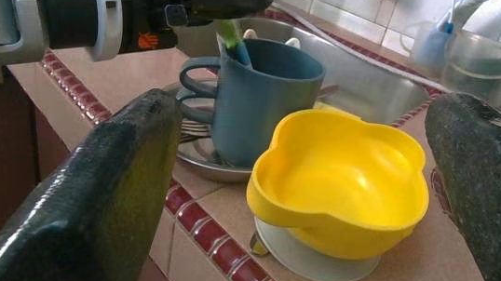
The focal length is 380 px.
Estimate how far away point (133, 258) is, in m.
0.068
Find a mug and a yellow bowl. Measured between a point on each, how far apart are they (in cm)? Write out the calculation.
Mug: pixel (261, 97), depth ≈ 27.1 cm
Yellow bowl: pixel (341, 180), depth ≈ 28.3 cm
Offset across the image ≈ 8.7 cm
Depth offset = 28.3 - 27.1 = 1.2 cm
Total distance = sqrt(offset across the image^2 + depth offset^2) = sqrt(8.7^2 + 1.2^2) = 8.8 cm
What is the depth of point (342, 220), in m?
0.200
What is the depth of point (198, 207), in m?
0.272
